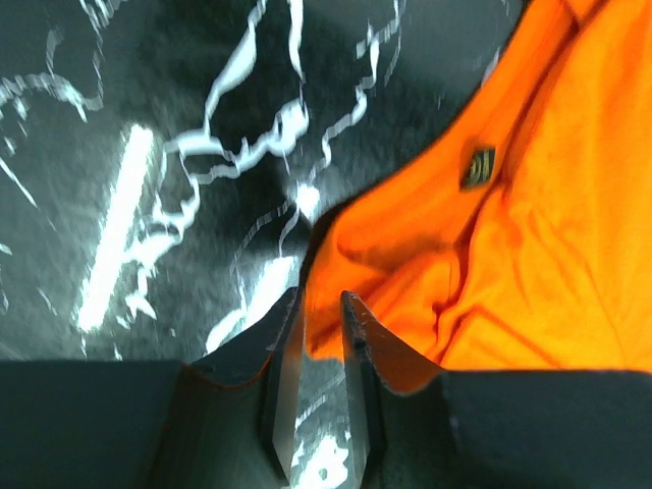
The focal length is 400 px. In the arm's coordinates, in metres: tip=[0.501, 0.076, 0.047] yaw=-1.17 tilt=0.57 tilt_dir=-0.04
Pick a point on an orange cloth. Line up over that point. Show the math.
Orange cloth: at (522, 270)
Spot straight below the gripper: (304, 268)
Offset right in the image ≈ 0.099 m
Offset up in the image ≈ -0.002 m
Image right, in the arm's axes = (cos(yaw), sin(yaw)) = (cos(-1.17), sin(-1.17)) = (0.390, -0.921)
Image up, in the arm's axes = (-sin(yaw), cos(yaw)) = (0.921, 0.390)
Move = offset right * image right + offset up * image up = 0.099 * (0.390, -0.921) + (-0.002) * (0.921, 0.390) = (0.037, -0.092) m
New position = tip + move = (0.501, 0.076) + (0.037, -0.092) = (0.538, -0.016) m
Distance to move = sqrt(0.037^2 + (-0.092)^2) = 0.099 m
Lined up already (within 0.02 m)? 0.099 >= 0.02, so no
